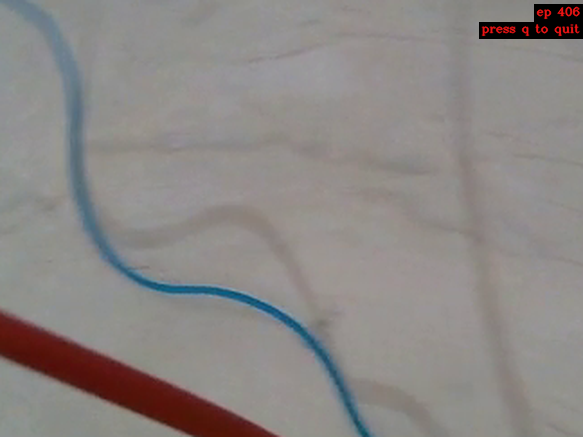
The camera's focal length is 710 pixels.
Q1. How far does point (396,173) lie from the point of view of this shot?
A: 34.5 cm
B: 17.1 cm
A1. B

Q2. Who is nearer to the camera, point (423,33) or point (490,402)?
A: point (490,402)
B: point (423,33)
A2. A

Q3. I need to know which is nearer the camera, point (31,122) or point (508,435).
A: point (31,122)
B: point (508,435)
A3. B

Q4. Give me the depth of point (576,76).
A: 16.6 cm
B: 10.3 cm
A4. A

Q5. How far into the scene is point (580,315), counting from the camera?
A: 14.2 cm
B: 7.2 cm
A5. A

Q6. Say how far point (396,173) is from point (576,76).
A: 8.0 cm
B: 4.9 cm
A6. B

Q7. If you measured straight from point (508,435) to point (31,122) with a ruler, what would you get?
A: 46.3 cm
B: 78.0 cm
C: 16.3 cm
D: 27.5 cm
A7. C

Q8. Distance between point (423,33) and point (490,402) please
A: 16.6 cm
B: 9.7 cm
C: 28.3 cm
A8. B

